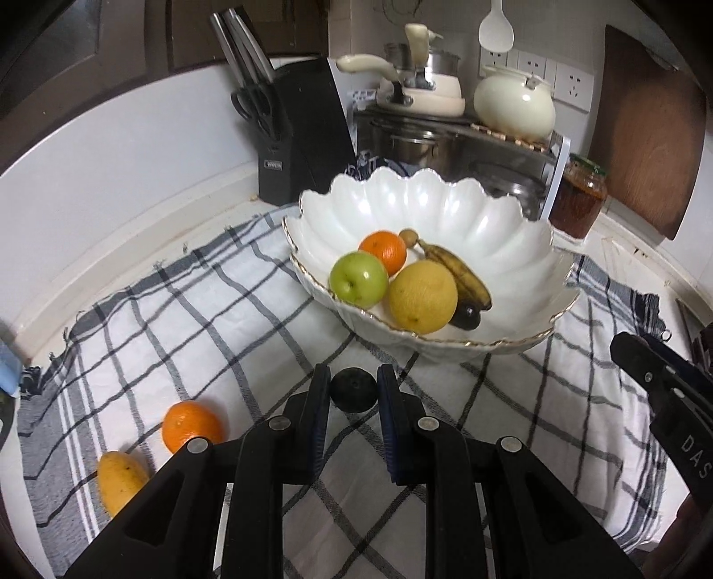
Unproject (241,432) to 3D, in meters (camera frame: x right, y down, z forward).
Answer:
(-0.081, 0.093, 0.170)

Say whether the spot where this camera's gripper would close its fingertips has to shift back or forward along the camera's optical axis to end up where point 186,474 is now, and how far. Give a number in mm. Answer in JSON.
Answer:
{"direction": "back", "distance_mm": 81}

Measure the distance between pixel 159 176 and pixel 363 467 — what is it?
1.416ft

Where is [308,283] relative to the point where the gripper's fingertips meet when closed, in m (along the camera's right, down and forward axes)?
(-0.031, -0.048, 0.058)

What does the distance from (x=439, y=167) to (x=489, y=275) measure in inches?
10.78

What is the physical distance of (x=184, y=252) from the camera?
32.1cm

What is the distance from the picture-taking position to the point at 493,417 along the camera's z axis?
176 mm

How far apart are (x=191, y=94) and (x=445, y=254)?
40.7 centimetres

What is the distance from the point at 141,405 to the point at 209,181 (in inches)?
13.59

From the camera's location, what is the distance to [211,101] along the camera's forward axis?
0.934 ft

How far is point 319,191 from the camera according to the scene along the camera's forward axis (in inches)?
16.06

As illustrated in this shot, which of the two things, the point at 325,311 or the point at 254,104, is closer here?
the point at 325,311

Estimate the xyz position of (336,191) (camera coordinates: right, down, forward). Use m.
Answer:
(-0.020, -0.131, 0.304)

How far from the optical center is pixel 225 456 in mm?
64

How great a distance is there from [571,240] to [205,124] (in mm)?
629

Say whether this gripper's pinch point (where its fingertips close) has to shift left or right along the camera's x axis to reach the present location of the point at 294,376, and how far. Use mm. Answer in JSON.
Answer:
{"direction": "left", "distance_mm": 46}

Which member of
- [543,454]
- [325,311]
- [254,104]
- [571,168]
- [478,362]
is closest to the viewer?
[543,454]

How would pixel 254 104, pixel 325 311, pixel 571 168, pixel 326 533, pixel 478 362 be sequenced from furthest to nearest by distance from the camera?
pixel 571 168 → pixel 254 104 → pixel 325 311 → pixel 478 362 → pixel 326 533

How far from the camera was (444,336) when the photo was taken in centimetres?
21.8

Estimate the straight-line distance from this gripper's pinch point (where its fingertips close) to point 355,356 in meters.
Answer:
0.088

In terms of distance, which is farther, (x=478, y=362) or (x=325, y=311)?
(x=325, y=311)

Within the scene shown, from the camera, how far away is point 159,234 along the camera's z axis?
0.326 meters

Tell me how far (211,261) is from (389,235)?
8.46 inches

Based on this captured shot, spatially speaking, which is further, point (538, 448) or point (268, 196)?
point (268, 196)

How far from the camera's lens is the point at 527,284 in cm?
24.8

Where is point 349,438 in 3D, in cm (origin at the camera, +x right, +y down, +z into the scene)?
(-0.3, 9.3, 17.0)

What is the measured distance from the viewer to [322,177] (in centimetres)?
39.8
